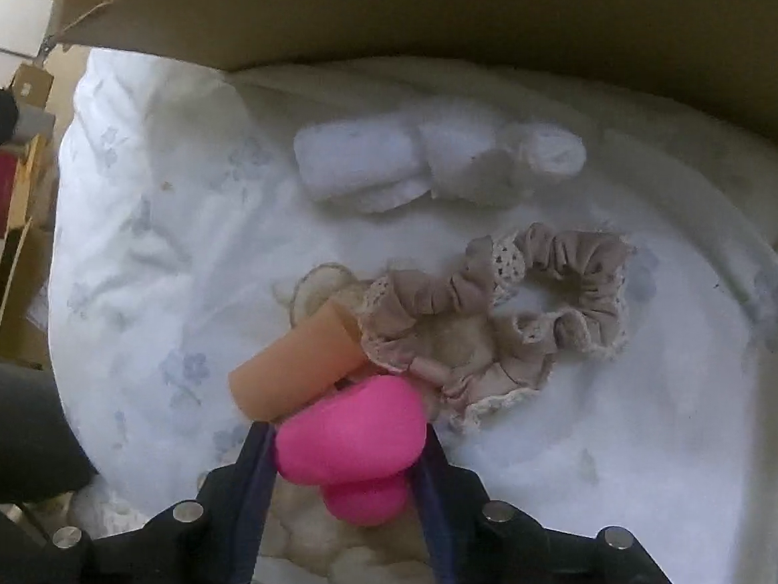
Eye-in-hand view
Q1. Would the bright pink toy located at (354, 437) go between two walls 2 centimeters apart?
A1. no

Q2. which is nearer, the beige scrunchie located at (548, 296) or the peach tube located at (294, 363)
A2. the beige scrunchie

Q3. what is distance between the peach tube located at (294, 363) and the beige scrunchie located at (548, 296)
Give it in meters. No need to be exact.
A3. roughly 0.08 meters

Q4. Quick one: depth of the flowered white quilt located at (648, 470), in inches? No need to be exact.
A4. roughly 4 inches

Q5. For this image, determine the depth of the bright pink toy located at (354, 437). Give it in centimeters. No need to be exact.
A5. roughly 10 centimeters

